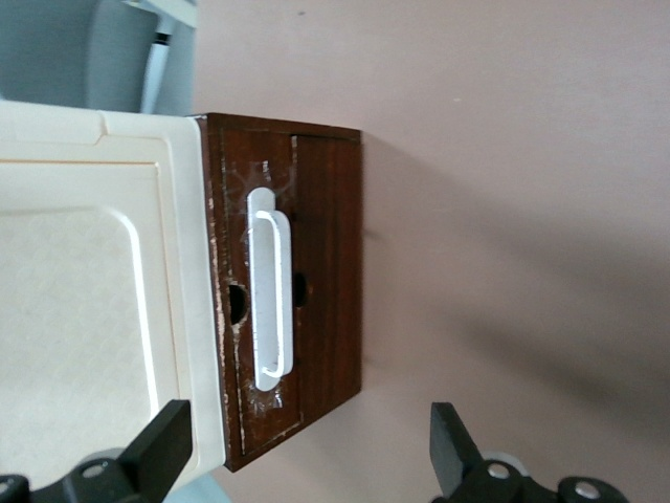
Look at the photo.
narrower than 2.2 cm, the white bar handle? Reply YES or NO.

NO.

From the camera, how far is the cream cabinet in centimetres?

~30.3 cm.

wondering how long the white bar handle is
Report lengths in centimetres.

~20.7 cm.

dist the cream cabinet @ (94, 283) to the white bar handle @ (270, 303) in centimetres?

~15.8 cm.

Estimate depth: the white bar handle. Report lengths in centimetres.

~40.9 cm.

